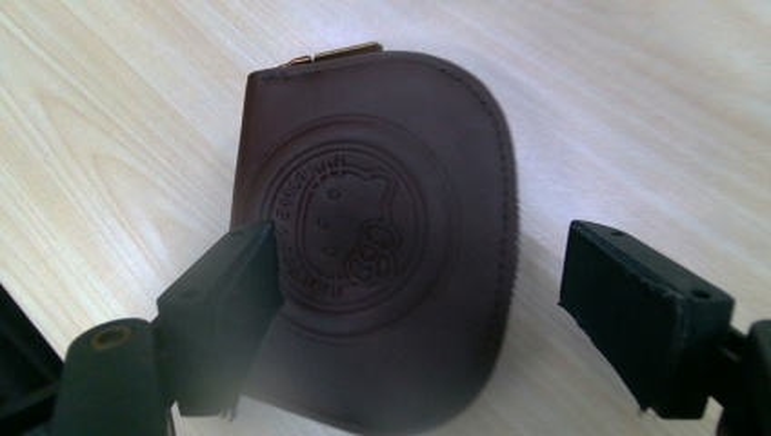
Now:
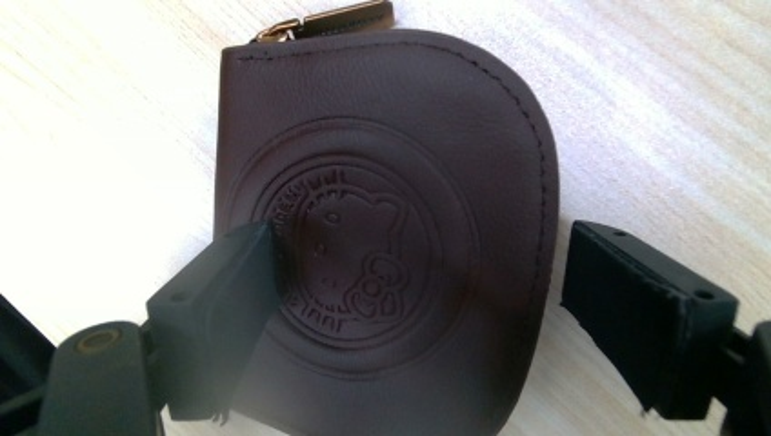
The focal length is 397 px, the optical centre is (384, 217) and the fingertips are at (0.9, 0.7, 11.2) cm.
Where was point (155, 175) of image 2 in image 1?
[179, 187]
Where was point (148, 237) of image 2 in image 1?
[166, 240]
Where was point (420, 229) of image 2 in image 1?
[407, 199]
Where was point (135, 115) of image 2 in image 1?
[169, 138]
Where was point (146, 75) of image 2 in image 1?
[183, 107]
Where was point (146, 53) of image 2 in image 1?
[185, 90]
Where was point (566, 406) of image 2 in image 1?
[558, 401]
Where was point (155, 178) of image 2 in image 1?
[179, 190]
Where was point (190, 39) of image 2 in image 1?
[223, 79]
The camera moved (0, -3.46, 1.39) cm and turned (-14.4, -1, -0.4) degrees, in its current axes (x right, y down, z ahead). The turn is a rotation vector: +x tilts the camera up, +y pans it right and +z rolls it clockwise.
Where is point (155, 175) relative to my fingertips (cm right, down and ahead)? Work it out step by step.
Match in image 1: (179, 187)
Lens distortion: small
Without the rotation = (179, 187) rotated by (14.4, 1, 0.4) degrees = (178, 82)
Disparity in y = 82 − 175 = -93 px
Pixels from centre = 82 − 217 = -135 px
Depth = (focal length × move down − pixels from centre × move ahead) ÷ disparity = (397 × (-3.46) − (-135) × 1.39) ÷ (-93) = (-1373.62 − (-187.65)) ÷ (-93) = -1185.97 ÷ (-93) = 12.8 cm
Right of the camera = (x − centre x) × depth ÷ focal length = (155 − 384) × 12.8 ÷ 397 = -7.4 cm
Down from the camera = (y − centre y) × depth ÷ focal length = (175 − 217) × 12.8 ÷ 397 = -1.4 cm
Offset = (right, down, depth) − fingertips = (-7.4, -1.4, 12.8) − (0.9, 0.7, 11.2) = (-8.3, -2.1, 1.6) cm
Between the fingers? no
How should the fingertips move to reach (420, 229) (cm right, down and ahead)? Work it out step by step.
Match in image 1: (407, 199)
Lens distortion: small
Without the rotation = (407, 199) rotated by (14.4, 1, 0.4) degrees = (416, 96)
Disparity in y = 96 − 229 = -133 px
Pixels from centre = 96 − 217 = -121 px
Depth = (focal length × move down − pixels from centre × move ahead) ÷ disparity = (397 × (-3.46) − (-121) × 1.39) ÷ (-133) = (-1373.62 − (-168.19)) ÷ (-133) = -1205.43 ÷ (-133) = 9.1 cm
Right of the camera = (x − centre x) × depth ÷ focal length = (420 − 384) × 9.1 ÷ 397 = 0.8 cm
Down from the camera = (y − centre y) × depth ÷ focal length = (229 − 217) × 9.1 ÷ 397 = 0.3 cm
Offset = (right, down, depth) − fingertips = (0.8, 0.3, 9.1) − (0.9, 0.7, 11.2) = (-0.1, -0.4, -2.1) cm
Between the fingers? maybe
